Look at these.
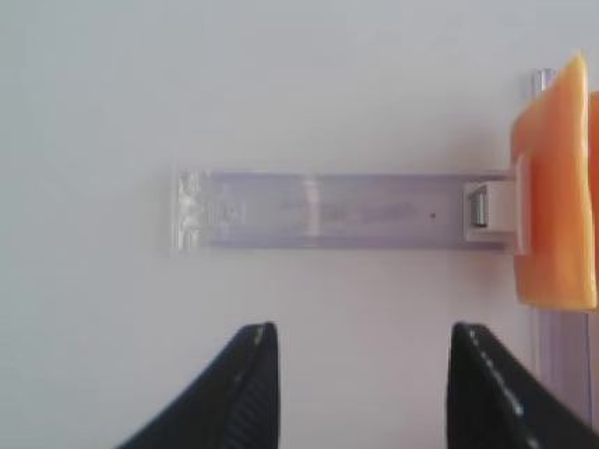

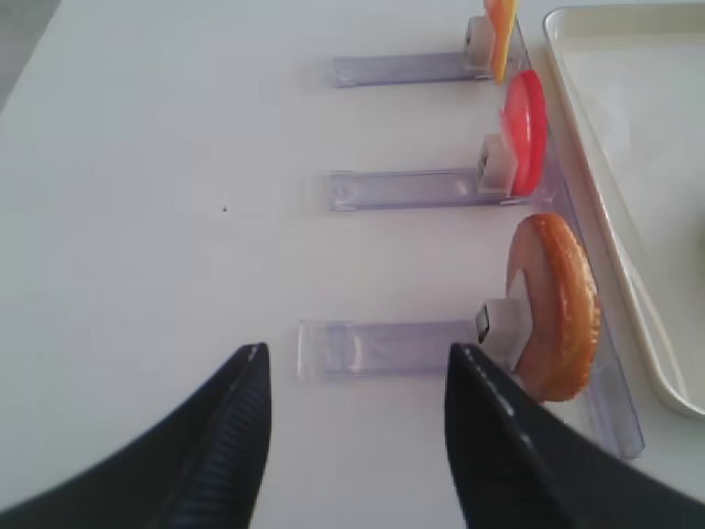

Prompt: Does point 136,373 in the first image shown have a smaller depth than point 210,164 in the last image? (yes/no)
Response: Yes.

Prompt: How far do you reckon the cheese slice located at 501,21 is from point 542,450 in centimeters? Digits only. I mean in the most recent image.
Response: 39.6

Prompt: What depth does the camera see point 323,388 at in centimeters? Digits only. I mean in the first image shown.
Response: 31.4

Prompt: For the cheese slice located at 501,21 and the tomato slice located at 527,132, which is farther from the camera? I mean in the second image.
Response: cheese slice

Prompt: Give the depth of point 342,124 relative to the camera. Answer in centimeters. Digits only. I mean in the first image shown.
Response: 31.9

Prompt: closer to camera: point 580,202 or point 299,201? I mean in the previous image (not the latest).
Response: point 580,202

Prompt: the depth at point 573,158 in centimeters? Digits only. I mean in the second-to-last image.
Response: 21.7

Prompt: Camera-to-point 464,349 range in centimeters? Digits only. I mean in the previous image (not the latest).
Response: 10.4

